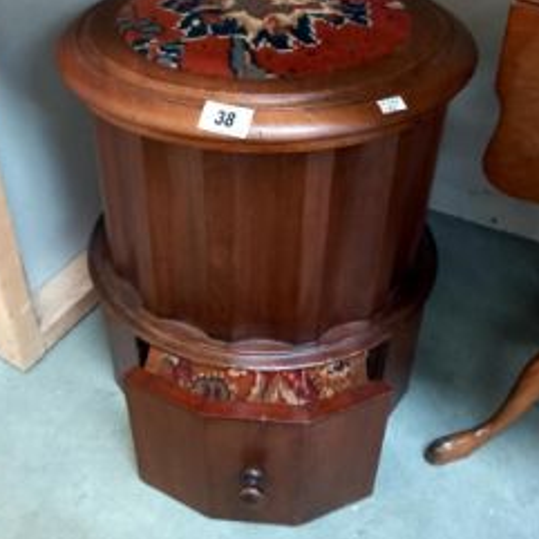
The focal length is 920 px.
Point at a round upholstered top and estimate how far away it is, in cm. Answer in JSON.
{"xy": [265, 57], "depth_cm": 94.1}
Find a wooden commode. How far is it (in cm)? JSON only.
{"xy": [265, 222], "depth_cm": 95.0}
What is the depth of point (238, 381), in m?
1.04
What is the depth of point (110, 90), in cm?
92.3
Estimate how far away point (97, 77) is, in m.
0.94
